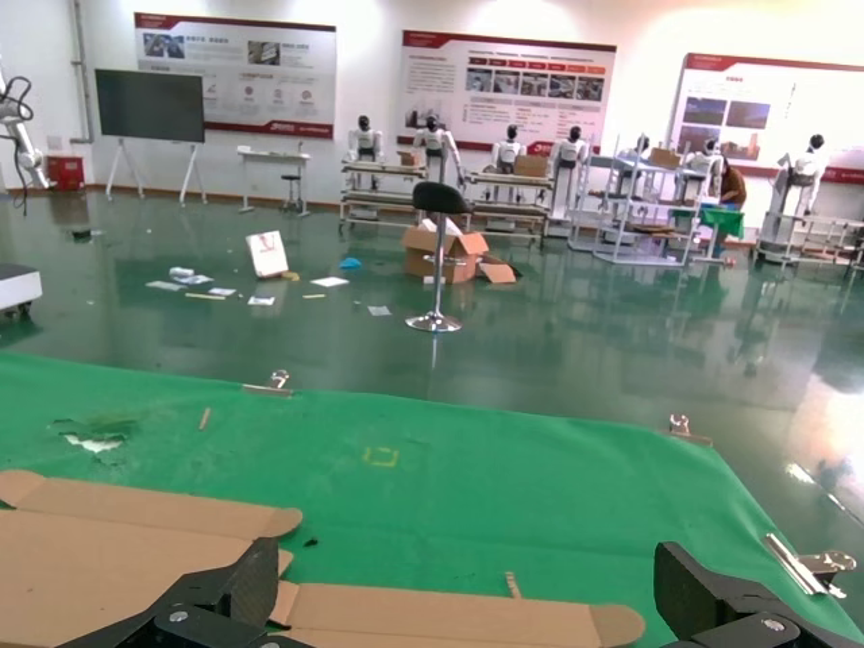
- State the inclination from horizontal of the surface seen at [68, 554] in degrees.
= 18
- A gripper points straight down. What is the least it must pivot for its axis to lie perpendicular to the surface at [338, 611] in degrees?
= 6
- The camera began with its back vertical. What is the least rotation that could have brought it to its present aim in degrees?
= 19
